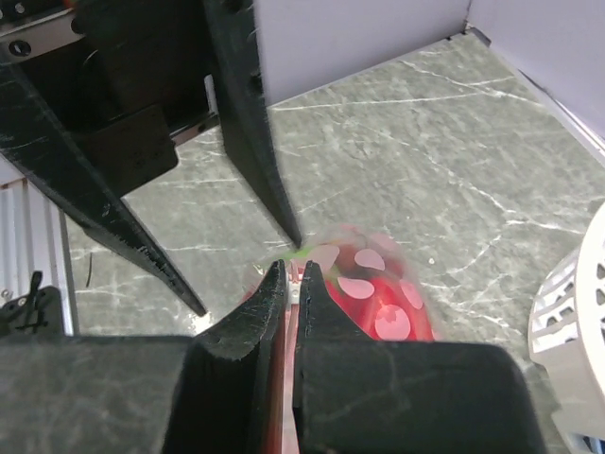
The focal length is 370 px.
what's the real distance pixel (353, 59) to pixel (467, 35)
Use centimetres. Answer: 20 cm
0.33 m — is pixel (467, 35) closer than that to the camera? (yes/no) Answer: no
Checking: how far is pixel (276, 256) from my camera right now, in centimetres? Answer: 47 cm
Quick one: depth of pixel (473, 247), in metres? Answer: 0.46 m
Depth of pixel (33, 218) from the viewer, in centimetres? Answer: 53 cm
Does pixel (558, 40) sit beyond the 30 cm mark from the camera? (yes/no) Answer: yes
